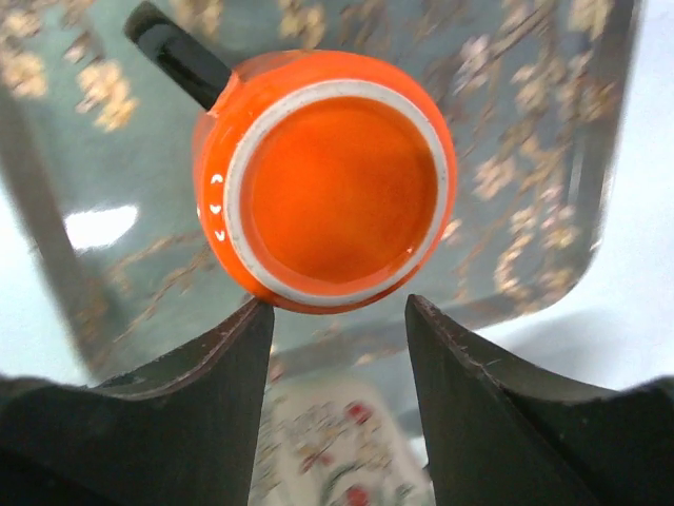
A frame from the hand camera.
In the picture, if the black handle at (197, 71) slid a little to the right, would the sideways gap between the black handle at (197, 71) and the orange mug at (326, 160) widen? No.
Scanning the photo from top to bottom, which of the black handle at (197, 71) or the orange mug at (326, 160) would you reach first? The black handle.
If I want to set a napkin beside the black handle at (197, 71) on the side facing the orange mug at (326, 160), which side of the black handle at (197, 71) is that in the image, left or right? Right.
